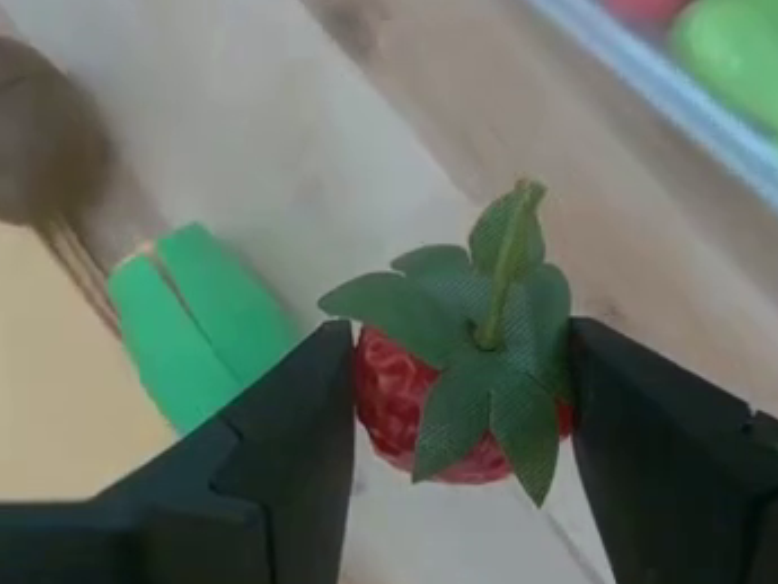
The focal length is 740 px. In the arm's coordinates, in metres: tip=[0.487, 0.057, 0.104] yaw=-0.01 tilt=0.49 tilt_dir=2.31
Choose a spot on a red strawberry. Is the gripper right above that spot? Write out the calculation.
Red strawberry: pixel (461, 402)
Going straight down, the gripper lands at: (462, 345)
Offset right in the image ≈ 0.004 m
Offset up in the image ≈ -0.005 m
Image right, in the arm's axes = (cos(yaw), sin(yaw)) = (cos(-0.01), sin(-0.01)) = (1.000, -0.010)
Image up, in the arm's axes = (-sin(yaw), cos(yaw)) = (0.010, 1.000)
Move = offset right × image right + offset up × image up = 0.004 × (1.000, -0.010) + (-0.005) × (0.010, 1.000) = (0.004, -0.005) m
New position = tip + move = (0.487, 0.057) + (0.004, -0.005) = (0.491, 0.052) m
Distance to move = √(0.004² + (-0.005)²) = 0.006 m
Lined up (within 0.02 m)? 0.006 < 0.02, so yes
